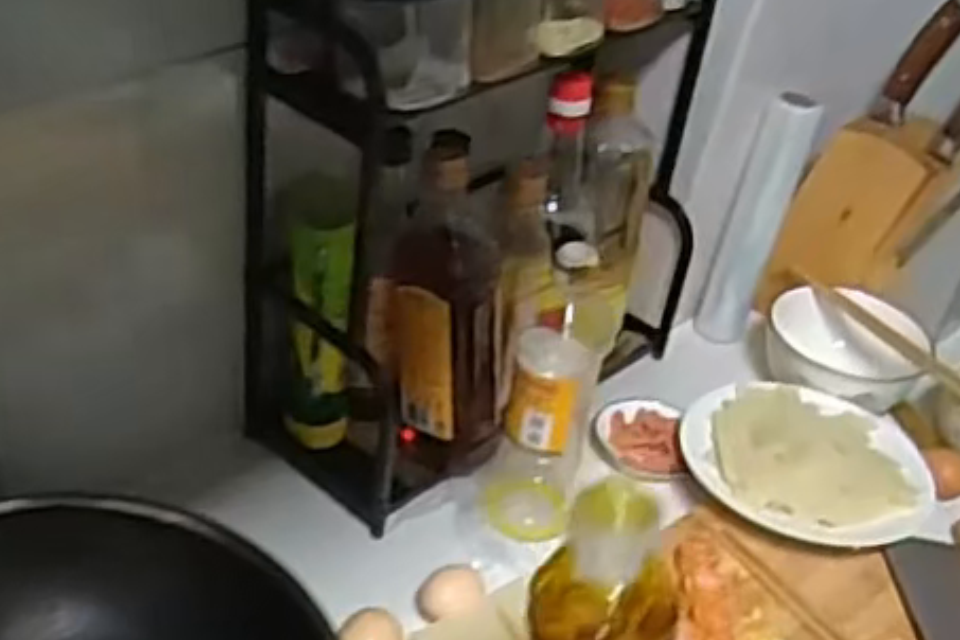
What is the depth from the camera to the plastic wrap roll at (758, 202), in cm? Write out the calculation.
Opposite edges: (801, 93), (710, 340)
True size across the line of sight ≈ 24.5 cm
Size in the image = √((801 − 710)² + (340 − 93)²) = 263 px
Focal length ≈ 1200 px
Distance from the camera = focal length × true size ÷ size in the image = 1200 × 24.5 ÷ 263 = 111.8 cm
